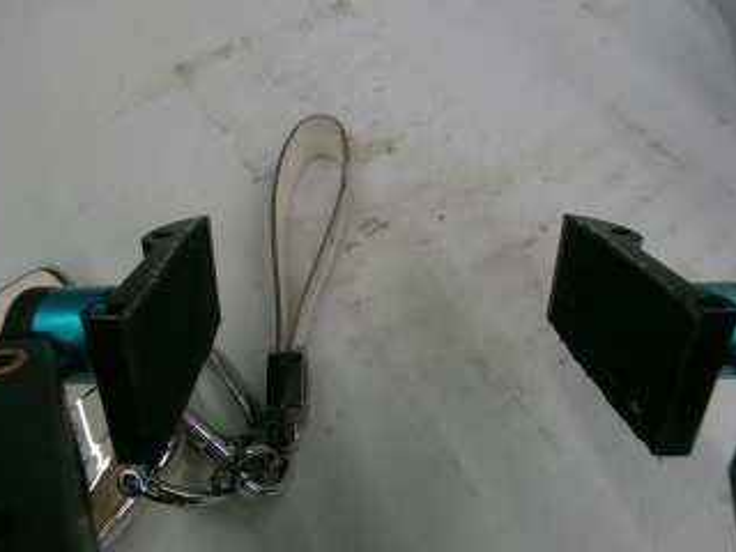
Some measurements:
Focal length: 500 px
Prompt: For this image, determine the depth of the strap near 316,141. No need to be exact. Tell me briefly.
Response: The z-distance from the camera to the strap near 316,141 is 0.16 m.

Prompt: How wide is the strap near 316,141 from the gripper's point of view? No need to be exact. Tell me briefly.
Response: Measured across, the strap near 316,141 comes to 0.02 m.

